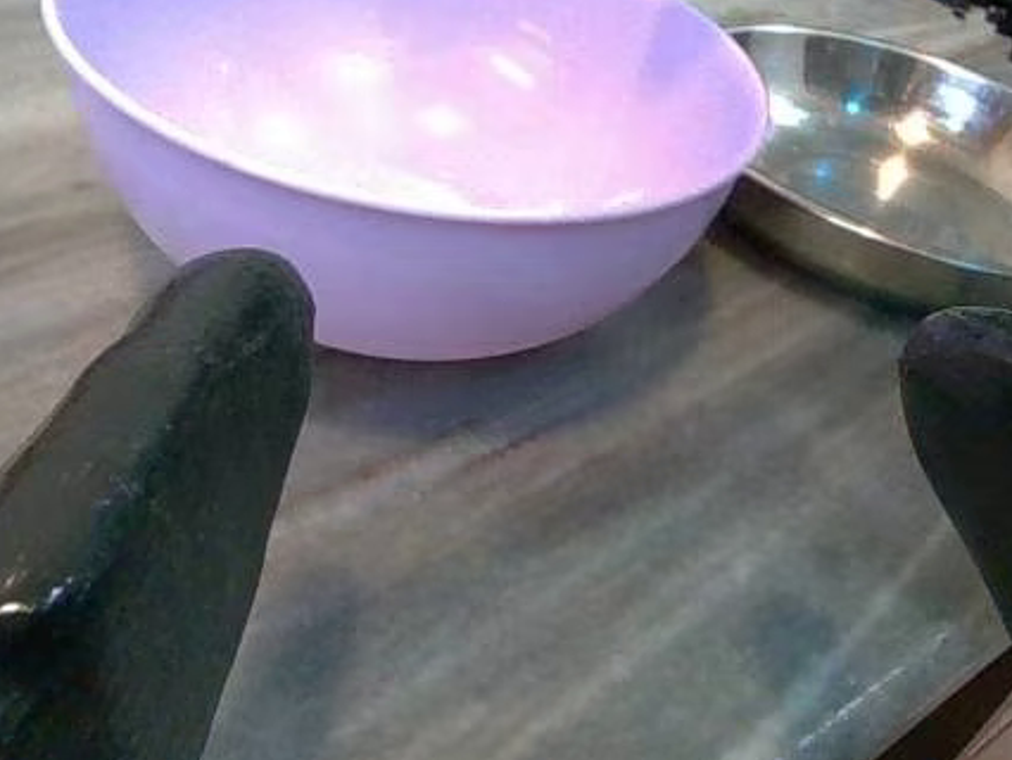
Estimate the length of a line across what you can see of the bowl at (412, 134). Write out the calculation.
Real size: about 12.6 cm
Opposite edges: (46, 30), (711, 219)
Size in pixels = sqrt((711 - 46)^2 + (219 - 30)^2) = 691 px
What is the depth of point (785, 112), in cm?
33.6
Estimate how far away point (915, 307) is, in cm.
26.0
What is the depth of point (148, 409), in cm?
6.7
